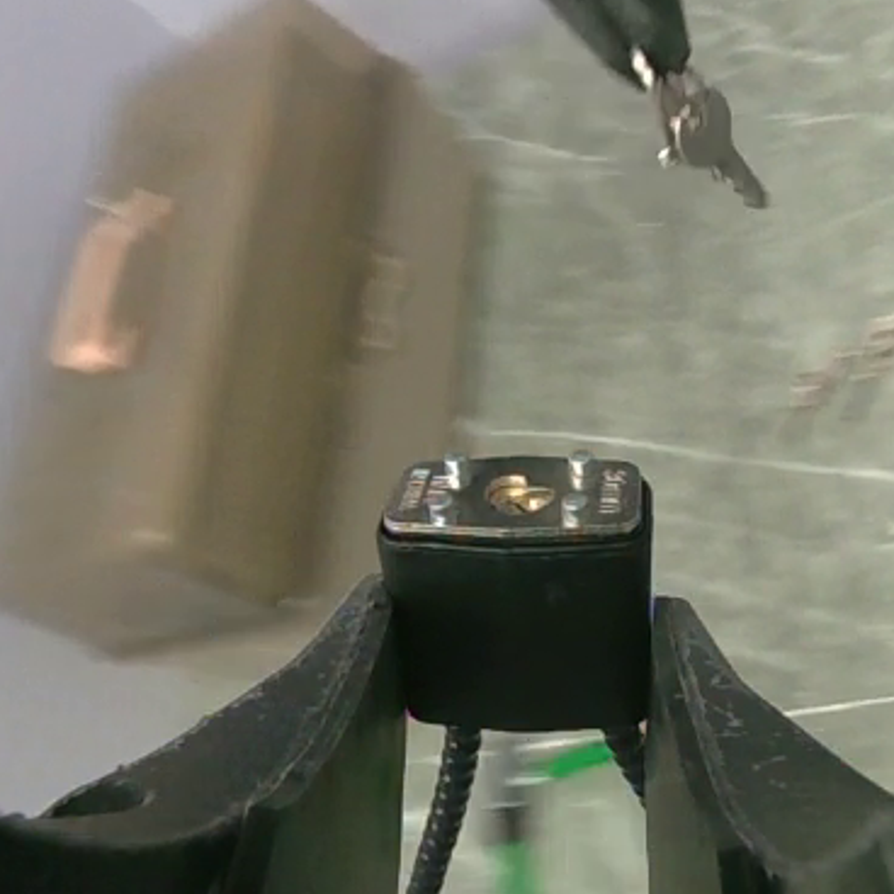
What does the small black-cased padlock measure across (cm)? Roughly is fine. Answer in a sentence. I'd say 3 cm.
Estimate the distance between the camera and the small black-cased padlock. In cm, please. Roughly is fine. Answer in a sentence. It's about 12 cm away.
